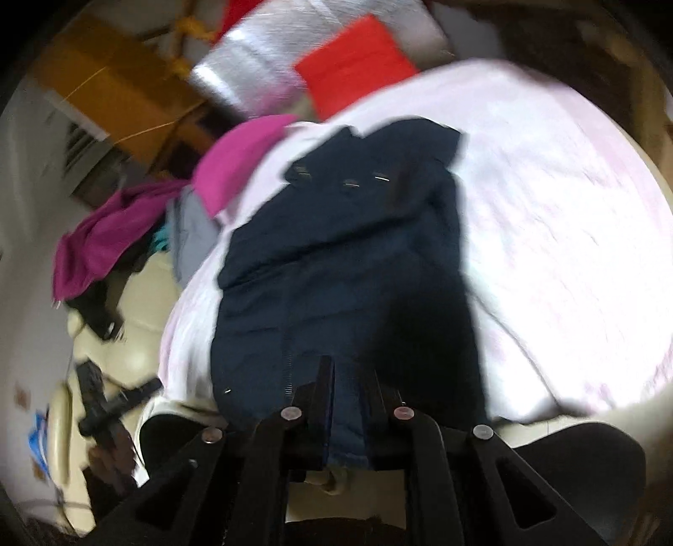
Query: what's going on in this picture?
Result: a gripper is positioned over a dark navy garment spread out on a white-covered surface in a cluttered room.
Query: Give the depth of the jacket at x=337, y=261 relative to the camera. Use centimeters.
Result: ~30 cm
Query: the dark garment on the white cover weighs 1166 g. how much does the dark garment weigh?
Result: 1166 g
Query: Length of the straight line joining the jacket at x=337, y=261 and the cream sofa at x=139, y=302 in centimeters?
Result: ~81 cm
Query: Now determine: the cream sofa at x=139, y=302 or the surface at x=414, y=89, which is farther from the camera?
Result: the cream sofa at x=139, y=302
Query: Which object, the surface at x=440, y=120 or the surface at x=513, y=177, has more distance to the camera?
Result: the surface at x=440, y=120
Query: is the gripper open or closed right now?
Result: it's open, with a gap between the fingers.
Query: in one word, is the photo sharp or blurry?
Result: blurry
